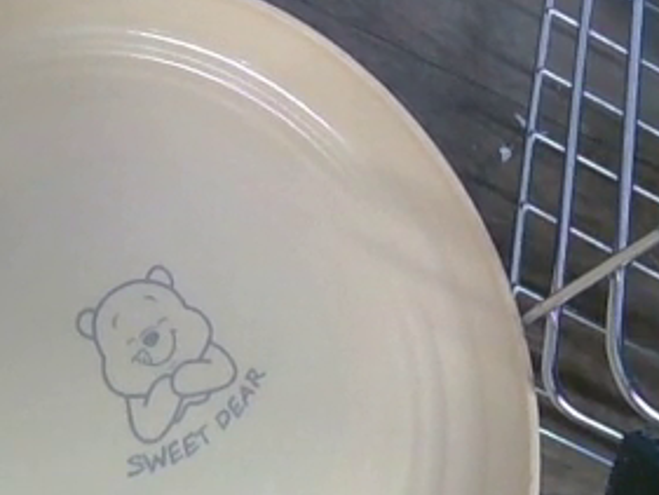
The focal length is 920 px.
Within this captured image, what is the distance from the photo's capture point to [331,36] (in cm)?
32.4

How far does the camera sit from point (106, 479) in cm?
21.0

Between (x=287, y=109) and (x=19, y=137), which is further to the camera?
(x=287, y=109)

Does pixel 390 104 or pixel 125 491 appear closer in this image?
pixel 125 491

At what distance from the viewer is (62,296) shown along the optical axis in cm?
21.7

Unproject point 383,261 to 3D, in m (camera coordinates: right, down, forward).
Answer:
(0.014, 0.004, 0.262)

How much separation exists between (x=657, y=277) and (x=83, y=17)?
24.0cm

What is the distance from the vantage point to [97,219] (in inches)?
8.98

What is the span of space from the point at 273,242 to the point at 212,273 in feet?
0.067

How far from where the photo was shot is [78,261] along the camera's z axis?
0.222m

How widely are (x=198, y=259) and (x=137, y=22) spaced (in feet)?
0.213

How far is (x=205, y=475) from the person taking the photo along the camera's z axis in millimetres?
224

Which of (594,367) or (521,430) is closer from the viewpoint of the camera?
(521,430)

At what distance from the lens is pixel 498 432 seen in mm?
251

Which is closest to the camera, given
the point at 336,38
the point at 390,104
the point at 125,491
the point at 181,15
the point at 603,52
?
the point at 125,491

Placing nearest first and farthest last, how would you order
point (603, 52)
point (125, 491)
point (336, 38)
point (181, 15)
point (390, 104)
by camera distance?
1. point (125, 491)
2. point (181, 15)
3. point (390, 104)
4. point (336, 38)
5. point (603, 52)

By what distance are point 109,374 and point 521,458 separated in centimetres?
10.6

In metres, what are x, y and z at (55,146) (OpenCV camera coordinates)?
(-0.069, -0.025, 0.225)

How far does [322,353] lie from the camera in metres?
0.250

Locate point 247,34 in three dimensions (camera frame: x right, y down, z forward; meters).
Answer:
(-0.023, -0.059, 0.250)

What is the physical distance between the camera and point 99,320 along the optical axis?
0.724ft

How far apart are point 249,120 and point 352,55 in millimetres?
86

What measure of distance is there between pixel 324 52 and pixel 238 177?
43 millimetres
